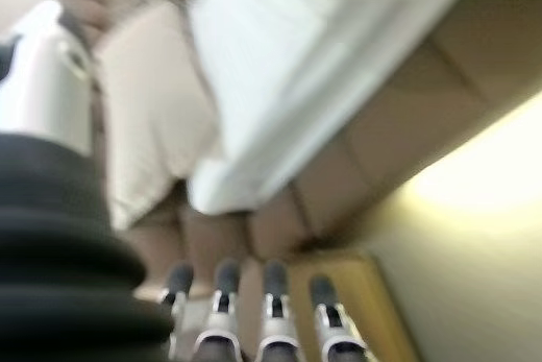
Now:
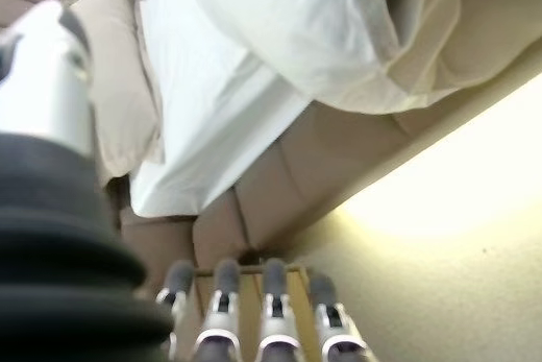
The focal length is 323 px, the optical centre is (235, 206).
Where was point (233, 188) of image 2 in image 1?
[292, 178]
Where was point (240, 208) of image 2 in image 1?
[299, 197]
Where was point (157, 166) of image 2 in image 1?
[217, 162]
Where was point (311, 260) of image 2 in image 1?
[376, 246]
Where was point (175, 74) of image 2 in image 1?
[231, 72]
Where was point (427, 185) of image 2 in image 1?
[508, 158]
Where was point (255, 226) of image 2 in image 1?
[316, 215]
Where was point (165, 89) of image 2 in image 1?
[221, 88]
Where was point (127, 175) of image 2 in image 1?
[187, 174]
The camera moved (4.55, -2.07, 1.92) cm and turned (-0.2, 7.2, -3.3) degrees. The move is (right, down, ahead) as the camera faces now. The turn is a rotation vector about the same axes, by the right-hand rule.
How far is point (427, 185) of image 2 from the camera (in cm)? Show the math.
In image 1: (508, 158)
Lens distortion: too large to triangulate
Depth ≈ 62.9 cm
